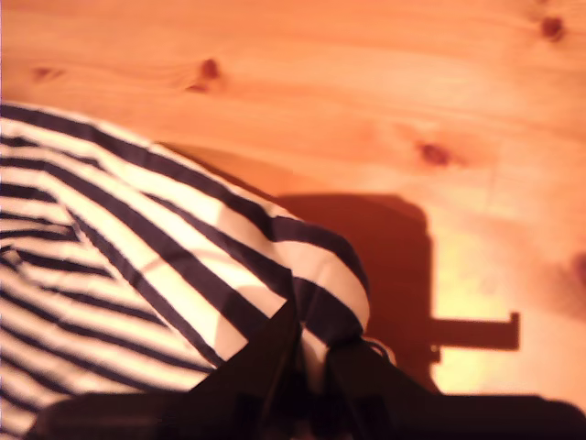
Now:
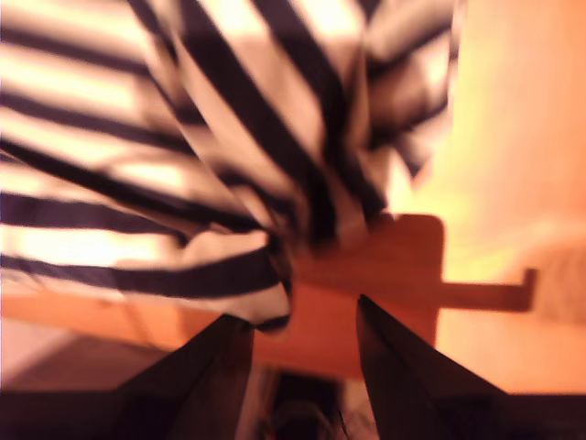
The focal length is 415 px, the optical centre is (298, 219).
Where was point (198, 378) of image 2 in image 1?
on the gripper
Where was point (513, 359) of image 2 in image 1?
out of view
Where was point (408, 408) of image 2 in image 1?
on the gripper
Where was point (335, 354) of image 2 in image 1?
out of view
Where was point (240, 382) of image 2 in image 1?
on the gripper
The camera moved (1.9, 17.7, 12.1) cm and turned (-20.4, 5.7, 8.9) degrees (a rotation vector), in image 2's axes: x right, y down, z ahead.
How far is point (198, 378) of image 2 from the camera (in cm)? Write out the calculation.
Match in image 1: it moves with the camera, so can't triangulate
Estimated depth ≈ 8.3 cm
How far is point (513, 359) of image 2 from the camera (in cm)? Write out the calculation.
Match in image 1: out of view, so can't triangulate
Estimated depth ≈ 17.7 cm
